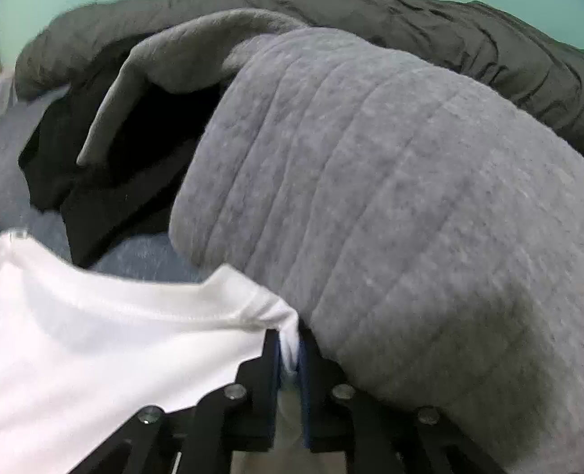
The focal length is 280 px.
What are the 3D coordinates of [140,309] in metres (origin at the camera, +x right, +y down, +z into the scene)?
(-0.085, 0.038, 0.134)

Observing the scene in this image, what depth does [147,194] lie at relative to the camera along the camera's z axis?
0.586 ft

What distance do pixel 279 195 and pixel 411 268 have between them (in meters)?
0.057

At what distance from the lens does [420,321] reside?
71mm

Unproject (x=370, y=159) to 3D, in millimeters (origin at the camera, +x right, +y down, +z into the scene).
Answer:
(25, -25, 83)

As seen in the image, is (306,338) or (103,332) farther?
(103,332)

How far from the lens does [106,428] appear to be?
99 millimetres

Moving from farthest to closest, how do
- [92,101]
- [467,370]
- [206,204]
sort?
[92,101] > [206,204] > [467,370]

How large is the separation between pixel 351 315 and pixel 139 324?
0.382ft

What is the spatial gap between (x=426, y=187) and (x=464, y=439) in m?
0.073

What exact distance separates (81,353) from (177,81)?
0.628ft

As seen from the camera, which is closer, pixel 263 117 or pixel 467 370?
pixel 467 370

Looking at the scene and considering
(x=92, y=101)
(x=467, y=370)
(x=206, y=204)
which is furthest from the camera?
(x=92, y=101)

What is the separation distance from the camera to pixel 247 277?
123 millimetres

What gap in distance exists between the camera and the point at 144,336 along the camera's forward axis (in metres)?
0.131

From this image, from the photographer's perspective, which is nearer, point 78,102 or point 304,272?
point 304,272

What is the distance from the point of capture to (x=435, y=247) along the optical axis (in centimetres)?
7.0

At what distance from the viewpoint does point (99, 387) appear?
114 mm

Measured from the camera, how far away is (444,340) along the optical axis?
0.216 ft

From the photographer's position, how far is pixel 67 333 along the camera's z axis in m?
0.130

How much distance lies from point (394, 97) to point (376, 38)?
38.2 cm

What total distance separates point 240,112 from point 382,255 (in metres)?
0.085

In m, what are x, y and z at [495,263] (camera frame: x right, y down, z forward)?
(0.052, 0.005, 0.056)
